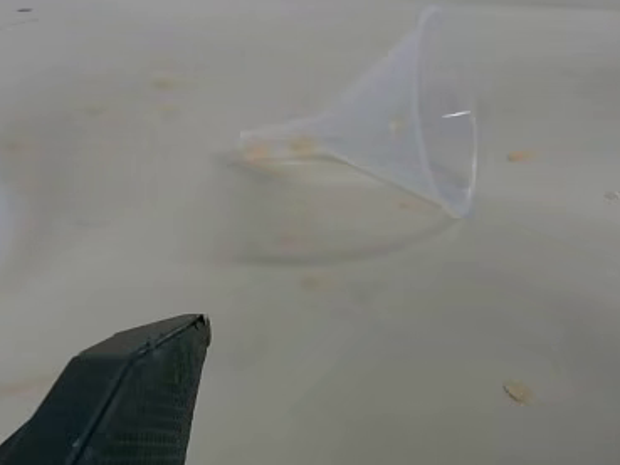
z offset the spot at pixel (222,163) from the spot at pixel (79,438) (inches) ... 6.4
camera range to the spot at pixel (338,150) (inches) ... 9.1
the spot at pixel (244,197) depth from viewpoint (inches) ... 8.5
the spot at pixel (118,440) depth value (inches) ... 2.7
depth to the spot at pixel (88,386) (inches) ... 2.8
